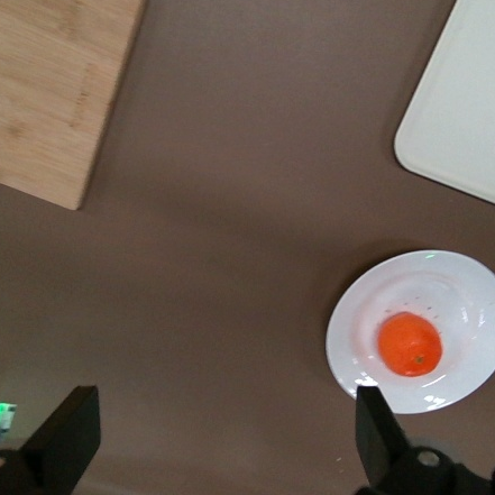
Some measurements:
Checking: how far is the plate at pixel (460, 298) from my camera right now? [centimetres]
53.4 cm from the camera.
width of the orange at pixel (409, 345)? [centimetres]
Approximately 7.3 cm.
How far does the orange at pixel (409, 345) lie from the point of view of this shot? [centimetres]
50.8 cm.
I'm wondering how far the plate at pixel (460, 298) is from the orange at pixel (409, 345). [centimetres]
Close to 9.3 cm.
